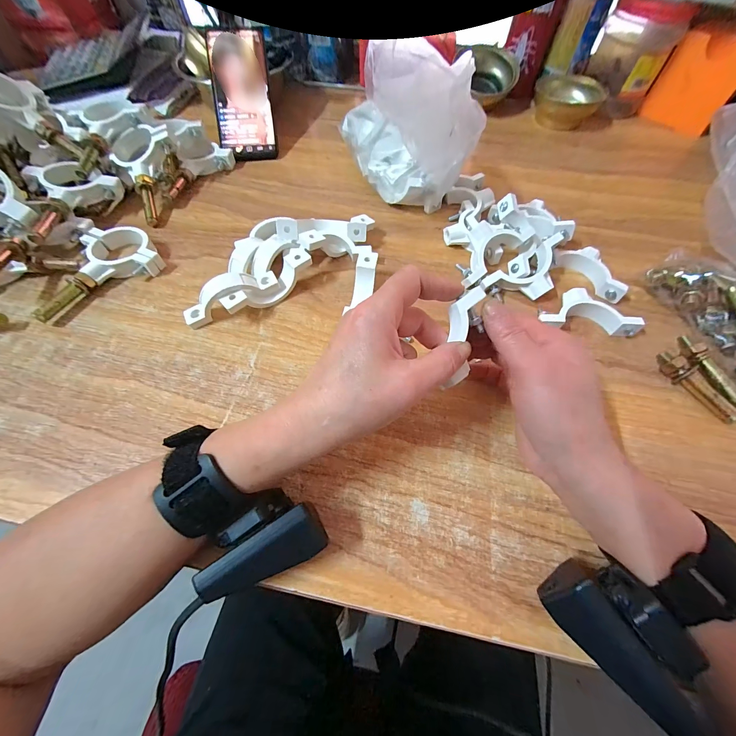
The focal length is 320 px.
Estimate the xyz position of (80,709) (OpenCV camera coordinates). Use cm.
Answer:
(-27.2, 32.3, 30.5)

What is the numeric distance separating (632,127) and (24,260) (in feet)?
2.676

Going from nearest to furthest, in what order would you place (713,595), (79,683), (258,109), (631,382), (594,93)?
(713,595), (631,382), (79,683), (258,109), (594,93)

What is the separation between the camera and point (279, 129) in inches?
18.53

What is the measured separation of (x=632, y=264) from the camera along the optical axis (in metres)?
0.336

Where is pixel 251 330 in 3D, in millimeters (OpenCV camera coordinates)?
(-107, -34, 298)

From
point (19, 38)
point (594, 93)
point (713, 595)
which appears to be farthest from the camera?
point (19, 38)

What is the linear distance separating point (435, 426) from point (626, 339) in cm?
20.1

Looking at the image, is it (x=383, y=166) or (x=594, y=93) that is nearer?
(x=383, y=166)

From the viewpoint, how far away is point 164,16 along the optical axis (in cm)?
57.6

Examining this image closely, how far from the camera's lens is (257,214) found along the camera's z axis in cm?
38.6

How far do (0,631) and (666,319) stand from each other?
0.503m

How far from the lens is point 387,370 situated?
6.62 inches

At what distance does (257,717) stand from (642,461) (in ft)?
1.525

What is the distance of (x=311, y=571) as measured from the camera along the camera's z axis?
203 millimetres

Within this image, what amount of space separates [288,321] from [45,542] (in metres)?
0.212

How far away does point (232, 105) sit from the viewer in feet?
1.407

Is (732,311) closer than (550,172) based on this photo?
Yes

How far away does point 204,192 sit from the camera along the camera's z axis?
40.5 centimetres

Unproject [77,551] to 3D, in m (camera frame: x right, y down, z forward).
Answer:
(-0.145, 0.091, 0.161)

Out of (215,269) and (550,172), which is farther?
(550,172)

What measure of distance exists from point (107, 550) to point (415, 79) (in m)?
0.387

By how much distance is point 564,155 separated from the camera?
0.465 m
